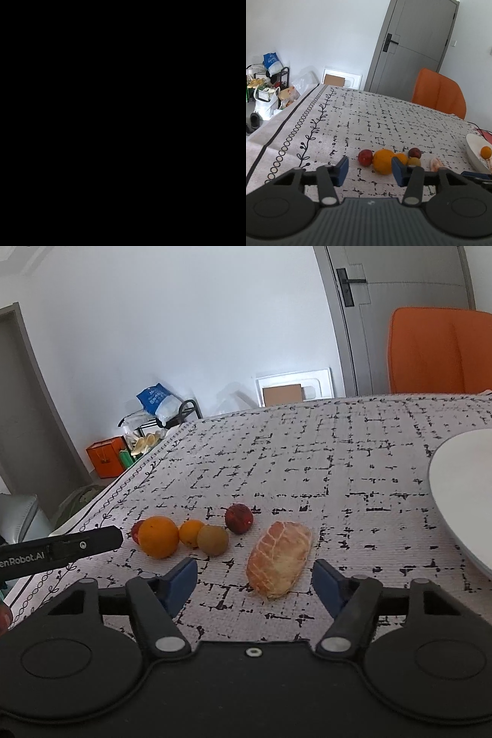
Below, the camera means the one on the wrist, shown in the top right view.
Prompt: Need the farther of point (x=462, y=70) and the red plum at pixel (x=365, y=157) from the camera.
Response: It would be point (x=462, y=70).

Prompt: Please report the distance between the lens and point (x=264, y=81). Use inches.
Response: About 54.0 in.

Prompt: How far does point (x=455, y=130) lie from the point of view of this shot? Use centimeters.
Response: The depth is 42.9 cm.

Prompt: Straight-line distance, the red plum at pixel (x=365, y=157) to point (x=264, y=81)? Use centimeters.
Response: Close to 186.9 cm.

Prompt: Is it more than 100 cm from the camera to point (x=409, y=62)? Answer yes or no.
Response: Yes.

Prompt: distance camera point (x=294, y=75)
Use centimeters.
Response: I'd estimate 157.2 cm.

